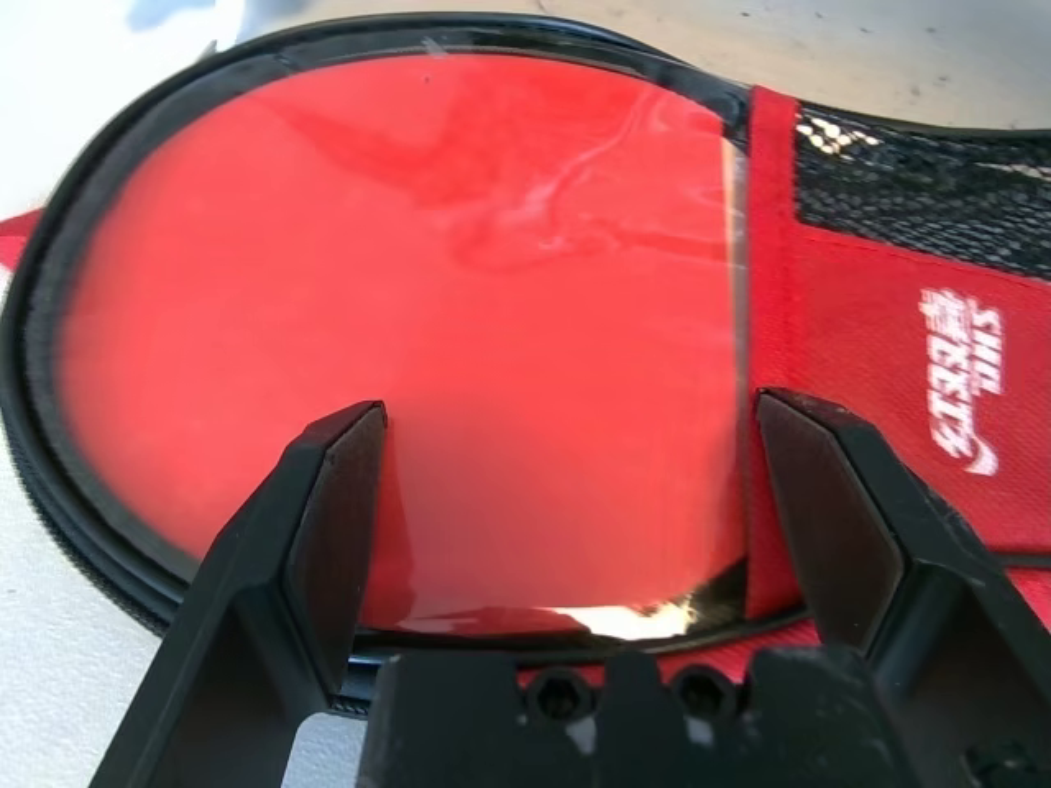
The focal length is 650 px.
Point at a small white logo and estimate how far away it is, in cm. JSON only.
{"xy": [961, 376], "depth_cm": 12.8}
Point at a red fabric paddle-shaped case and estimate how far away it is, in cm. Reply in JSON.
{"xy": [922, 247], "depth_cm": 14.3}
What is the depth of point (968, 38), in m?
0.216
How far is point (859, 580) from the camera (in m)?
0.083
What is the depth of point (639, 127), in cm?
16.5
